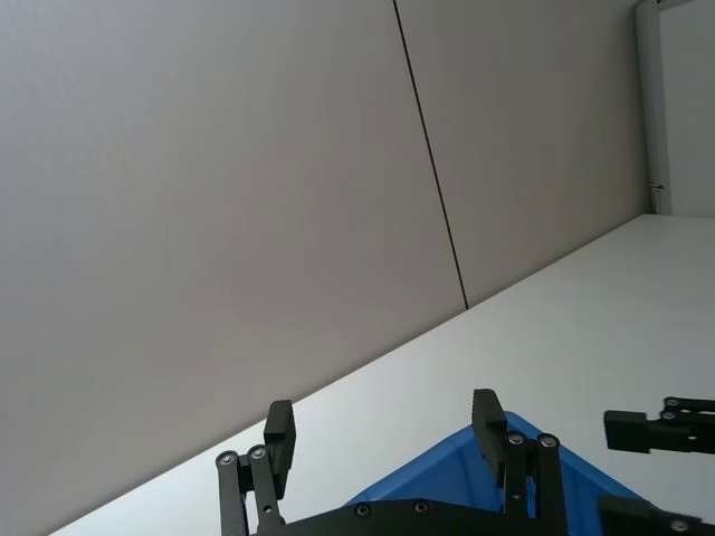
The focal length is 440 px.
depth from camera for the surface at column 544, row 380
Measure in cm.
46.5 centimetres
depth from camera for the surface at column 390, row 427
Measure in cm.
46.3 centimetres
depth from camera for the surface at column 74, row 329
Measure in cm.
43.4 centimetres
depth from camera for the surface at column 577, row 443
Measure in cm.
37.8 centimetres
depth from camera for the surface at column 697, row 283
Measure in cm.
55.2 centimetres
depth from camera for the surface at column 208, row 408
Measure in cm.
50.9 centimetres
